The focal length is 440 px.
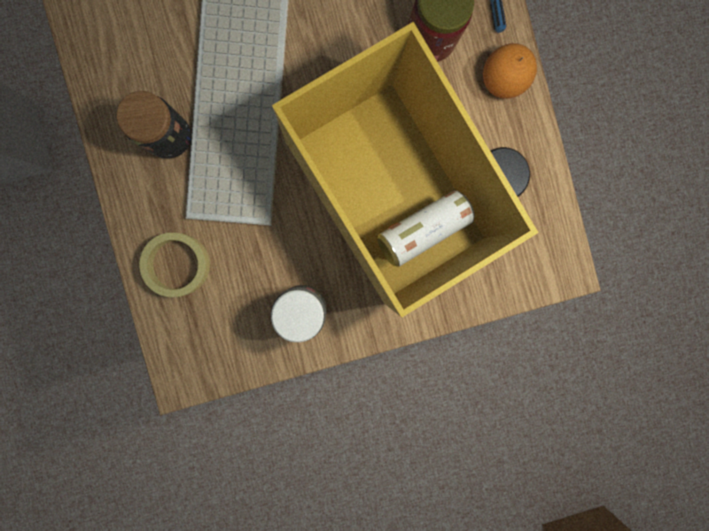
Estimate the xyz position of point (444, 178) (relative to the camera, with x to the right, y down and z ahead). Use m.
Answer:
(0.145, -0.140, 0.710)

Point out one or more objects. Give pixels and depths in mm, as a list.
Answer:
- jar (299, 313): 597 mm
- can (425, 228): 600 mm
- keyboard (237, 111): 677 mm

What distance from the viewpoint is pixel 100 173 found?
684 millimetres

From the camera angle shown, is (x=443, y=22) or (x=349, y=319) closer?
(x=443, y=22)

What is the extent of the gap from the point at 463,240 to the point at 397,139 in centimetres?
19.4

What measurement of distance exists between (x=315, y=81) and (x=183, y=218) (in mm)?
310

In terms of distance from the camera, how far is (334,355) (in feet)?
2.315

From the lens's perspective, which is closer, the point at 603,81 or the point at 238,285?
the point at 238,285

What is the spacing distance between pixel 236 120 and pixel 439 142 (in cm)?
31.2

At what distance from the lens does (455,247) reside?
2.335ft

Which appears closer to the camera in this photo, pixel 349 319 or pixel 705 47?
pixel 349 319

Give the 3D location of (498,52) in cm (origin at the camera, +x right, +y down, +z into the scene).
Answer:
(21.4, -31.6, 65.6)

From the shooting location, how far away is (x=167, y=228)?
27.16 inches

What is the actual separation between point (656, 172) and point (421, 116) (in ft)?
4.831

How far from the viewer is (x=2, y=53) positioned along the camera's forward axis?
1556 mm

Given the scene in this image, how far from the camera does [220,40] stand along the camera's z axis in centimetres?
67.5

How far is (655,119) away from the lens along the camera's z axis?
5.531 feet

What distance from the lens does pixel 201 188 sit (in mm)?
678
